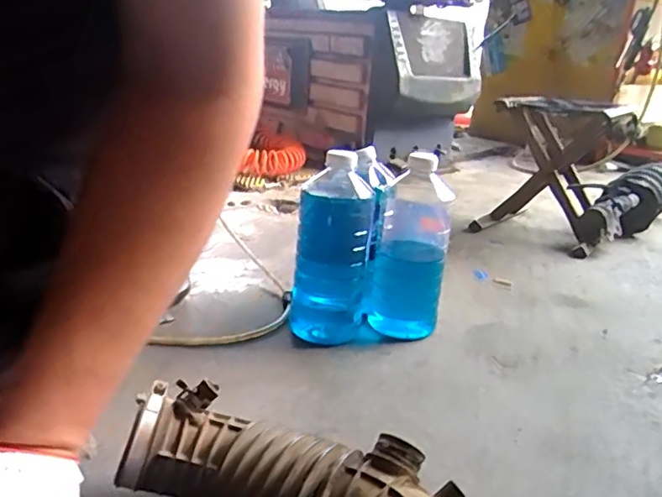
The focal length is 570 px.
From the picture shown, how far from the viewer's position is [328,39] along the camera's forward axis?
183.8 centimetres

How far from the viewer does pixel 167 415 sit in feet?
1.51

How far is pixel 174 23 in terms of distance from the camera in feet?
1.11

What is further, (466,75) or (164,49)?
(466,75)

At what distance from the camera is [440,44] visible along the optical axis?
1.71 m

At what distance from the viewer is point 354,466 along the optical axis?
42.3 centimetres

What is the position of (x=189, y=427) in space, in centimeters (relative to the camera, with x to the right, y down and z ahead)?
(-11.5, 14.5, 46.5)

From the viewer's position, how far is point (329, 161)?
29.50 inches

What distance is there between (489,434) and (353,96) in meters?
1.31

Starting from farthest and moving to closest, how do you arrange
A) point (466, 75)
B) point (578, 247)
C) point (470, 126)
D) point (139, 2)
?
point (470, 126)
point (466, 75)
point (578, 247)
point (139, 2)

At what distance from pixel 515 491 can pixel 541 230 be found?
38.42 inches

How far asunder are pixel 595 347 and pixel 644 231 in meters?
0.67

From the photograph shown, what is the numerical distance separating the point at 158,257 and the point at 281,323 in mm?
484

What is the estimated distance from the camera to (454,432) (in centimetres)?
60.6

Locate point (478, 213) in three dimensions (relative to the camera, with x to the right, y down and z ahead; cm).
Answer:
(36.1, -8.5, 140.4)

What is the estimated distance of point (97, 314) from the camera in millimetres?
341

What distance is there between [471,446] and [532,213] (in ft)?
3.40

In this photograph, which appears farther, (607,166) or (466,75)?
(607,166)

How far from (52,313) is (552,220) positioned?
4.135ft

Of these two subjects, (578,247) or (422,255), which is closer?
(422,255)

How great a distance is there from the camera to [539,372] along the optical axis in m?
0.75

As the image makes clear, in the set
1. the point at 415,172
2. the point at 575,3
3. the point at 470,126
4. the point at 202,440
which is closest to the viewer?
the point at 202,440

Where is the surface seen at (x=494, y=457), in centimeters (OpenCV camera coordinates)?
(16.4, 21.0, 57.5)
